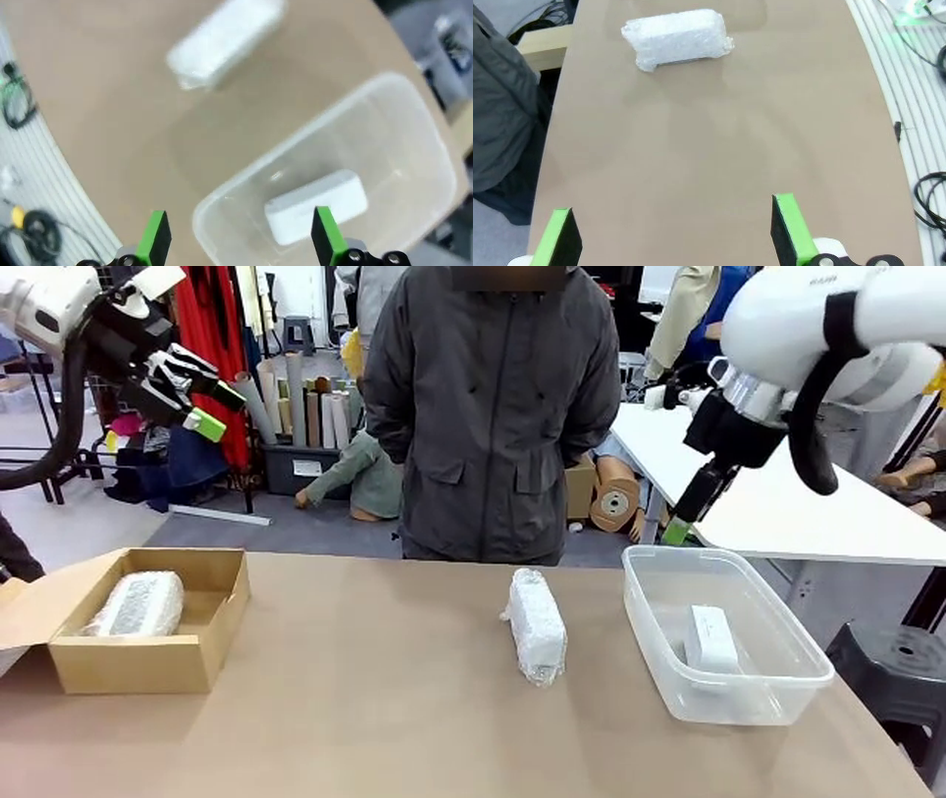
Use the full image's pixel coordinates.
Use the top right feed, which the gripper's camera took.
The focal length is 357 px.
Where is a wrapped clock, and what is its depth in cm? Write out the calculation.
Position in the image: (677, 36)
Endpoints: (632, 47), (725, 28)
Apparent span = √((725 - 632)² + (47 - 28)²) = 95 px
Real span ≈ 16.3 cm
Distance = focal length × real span / apparent span = 357 × 16.3 / 95 = 61.3 cm
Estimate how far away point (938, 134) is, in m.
0.627
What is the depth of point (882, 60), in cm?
74.8
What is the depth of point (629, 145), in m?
0.572
